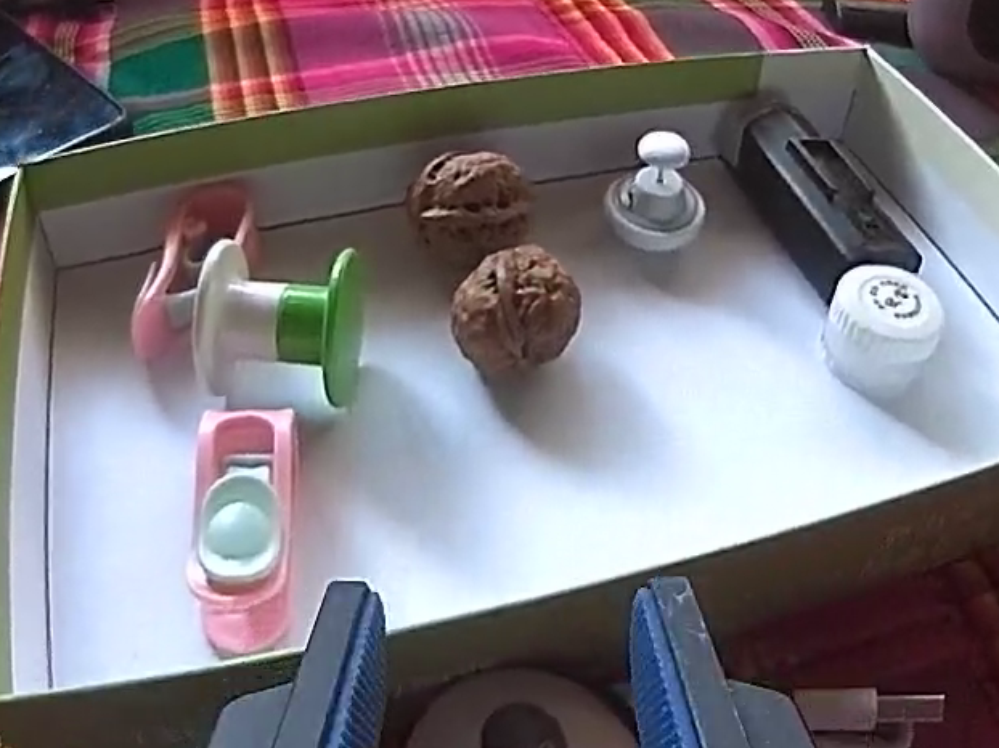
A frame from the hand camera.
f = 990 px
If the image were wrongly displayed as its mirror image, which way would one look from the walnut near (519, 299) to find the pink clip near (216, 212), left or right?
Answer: right
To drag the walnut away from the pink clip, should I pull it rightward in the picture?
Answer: yes
